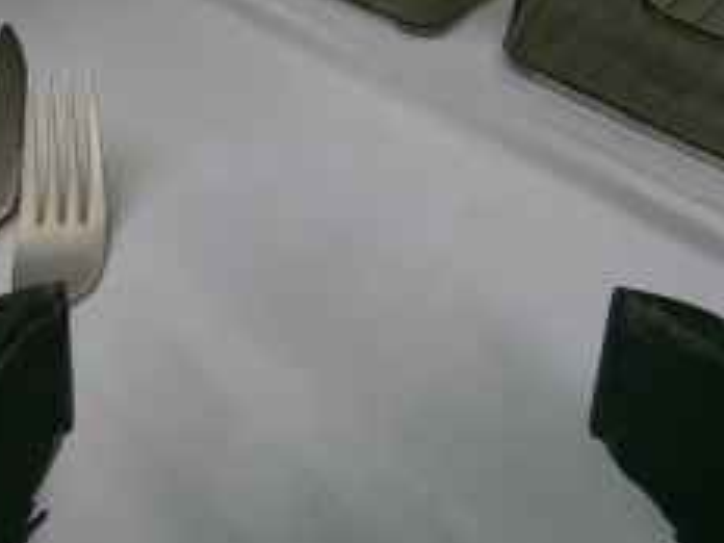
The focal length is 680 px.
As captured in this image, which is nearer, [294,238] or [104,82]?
[294,238]

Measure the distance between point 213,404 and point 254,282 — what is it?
0.03 meters

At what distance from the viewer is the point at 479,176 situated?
18.8 cm

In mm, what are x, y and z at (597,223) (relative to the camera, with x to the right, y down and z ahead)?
(58, -12, 180)

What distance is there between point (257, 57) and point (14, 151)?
82 millimetres

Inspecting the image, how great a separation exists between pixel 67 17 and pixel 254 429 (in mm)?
175

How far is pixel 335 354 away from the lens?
0.15 meters

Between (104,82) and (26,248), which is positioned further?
(104,82)

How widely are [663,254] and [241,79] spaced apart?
0.13m

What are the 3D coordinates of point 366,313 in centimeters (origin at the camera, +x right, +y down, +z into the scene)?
(0.1, 1.0, 15.9)

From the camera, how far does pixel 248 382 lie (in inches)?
5.75

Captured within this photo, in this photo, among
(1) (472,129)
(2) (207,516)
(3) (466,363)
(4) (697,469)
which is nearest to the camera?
(4) (697,469)

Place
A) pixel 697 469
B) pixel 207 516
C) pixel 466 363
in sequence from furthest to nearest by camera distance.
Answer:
pixel 466 363 → pixel 207 516 → pixel 697 469

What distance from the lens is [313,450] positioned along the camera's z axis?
13.8 cm

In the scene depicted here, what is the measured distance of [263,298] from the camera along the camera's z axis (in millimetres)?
160

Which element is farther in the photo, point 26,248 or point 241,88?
point 241,88

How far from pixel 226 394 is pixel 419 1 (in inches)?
5.66

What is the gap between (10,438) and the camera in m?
0.07

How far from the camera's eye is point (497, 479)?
137 millimetres

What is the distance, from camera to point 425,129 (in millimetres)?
199

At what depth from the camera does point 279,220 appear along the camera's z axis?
175 millimetres

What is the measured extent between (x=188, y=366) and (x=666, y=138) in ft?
0.47

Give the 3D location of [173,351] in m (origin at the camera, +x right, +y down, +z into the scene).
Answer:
(-0.043, 0.018, 0.149)
